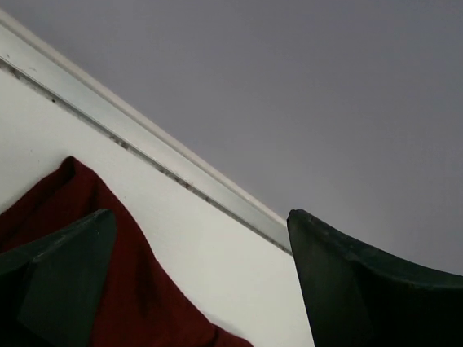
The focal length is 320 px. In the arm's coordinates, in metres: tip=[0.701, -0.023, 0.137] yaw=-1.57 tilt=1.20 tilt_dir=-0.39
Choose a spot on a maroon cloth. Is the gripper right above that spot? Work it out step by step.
Maroon cloth: pixel (148, 327)
Spot straight below the gripper: (100, 220)
Offset right in the picture ≈ 0.042 m
Offset up in the picture ≈ -0.081 m
Picture right, in the arm's axes = (cos(yaw), sin(yaw)) = (cos(-1.57), sin(-1.57)) = (0.001, -1.000)
Picture up, in the arm's axes = (-sin(yaw), cos(yaw)) = (1.000, 0.001)
Move = offset right × picture right + offset up × picture up = 0.042 × (0.001, -1.000) + (-0.081) × (1.000, 0.001) = (-0.081, -0.042) m
Goal = tip + move = (0.701, -0.023) + (-0.081, -0.042) = (0.620, -0.065) m
Distance to move = √((-0.081)² + (-0.042)²) = 0.091 m
Lined up (within 0.02 m)? 0.091 ≥ 0.02, so no
